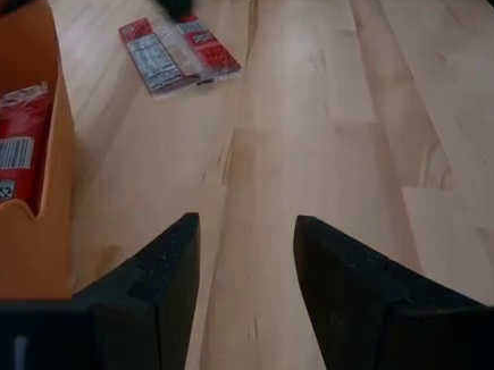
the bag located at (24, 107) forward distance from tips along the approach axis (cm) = 19.2
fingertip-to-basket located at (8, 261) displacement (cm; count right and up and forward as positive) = (-10.8, -4.3, 4.8)
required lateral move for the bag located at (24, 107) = left
